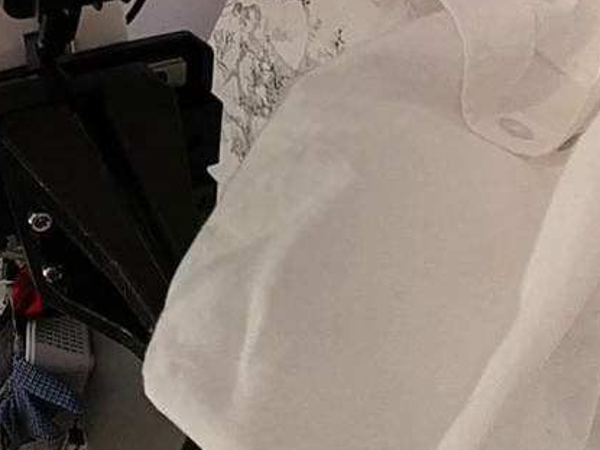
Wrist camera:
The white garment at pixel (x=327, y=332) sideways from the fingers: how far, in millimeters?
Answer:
12 to the right
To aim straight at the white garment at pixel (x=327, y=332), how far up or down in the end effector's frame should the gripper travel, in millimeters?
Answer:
27 up
